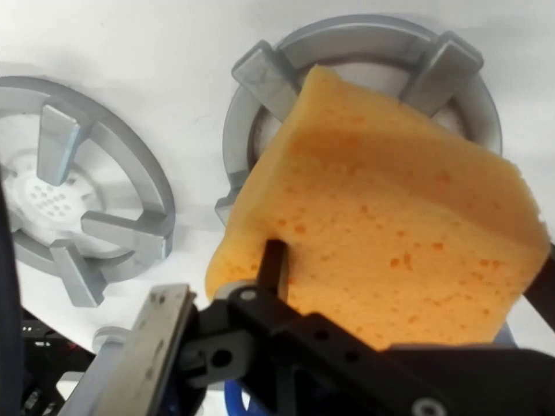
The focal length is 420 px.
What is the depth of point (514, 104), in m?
0.188
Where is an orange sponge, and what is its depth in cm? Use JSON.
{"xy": [400, 210], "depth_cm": 13.6}
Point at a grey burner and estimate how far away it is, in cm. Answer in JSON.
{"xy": [76, 120], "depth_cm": 19.0}
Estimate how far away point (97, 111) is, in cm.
20.6
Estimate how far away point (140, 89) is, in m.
0.203
